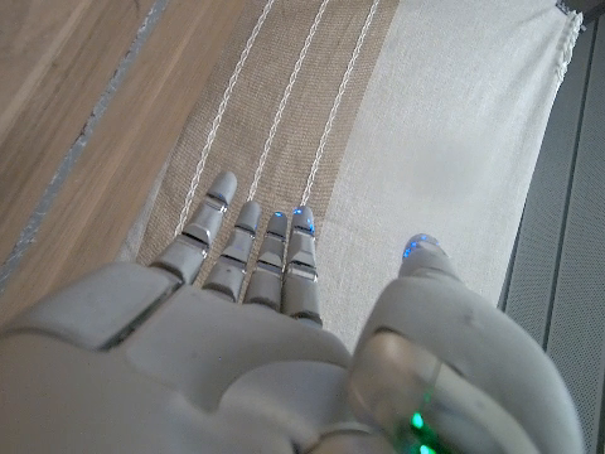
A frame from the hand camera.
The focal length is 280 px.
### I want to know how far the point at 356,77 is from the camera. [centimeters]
From the lens, the point at 356,77 is about 61.3 cm away.

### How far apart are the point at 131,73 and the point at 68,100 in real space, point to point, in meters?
Measured point to point, the point at 131,73 and the point at 68,100 are 0.091 m apart.

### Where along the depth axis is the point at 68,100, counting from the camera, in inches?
The point at 68,100 appears at a camera distance of 8.1 in.

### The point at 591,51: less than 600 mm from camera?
No

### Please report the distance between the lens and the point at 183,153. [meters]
The camera sees the point at 183,153 at a depth of 0.508 m.

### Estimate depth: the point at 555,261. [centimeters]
Looking through the camera, the point at 555,261 is about 108.0 cm away.

